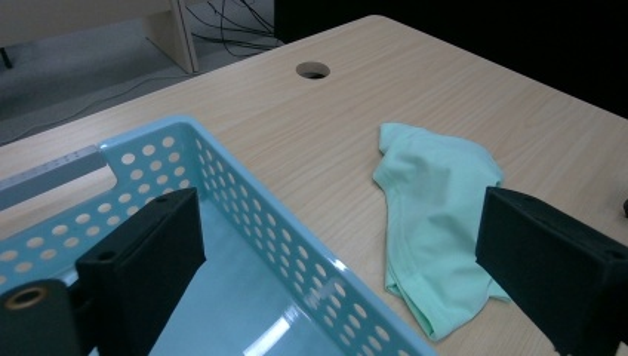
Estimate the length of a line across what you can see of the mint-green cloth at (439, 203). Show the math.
Physical size ≈ 17.3 cm
Endpoints: (435, 134), (447, 333)
Apparent size = sqrt((447 - 435)^2 + (333 - 134)^2) = 199 px
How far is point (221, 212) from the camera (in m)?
0.283
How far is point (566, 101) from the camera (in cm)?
44.7
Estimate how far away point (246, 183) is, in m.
0.207
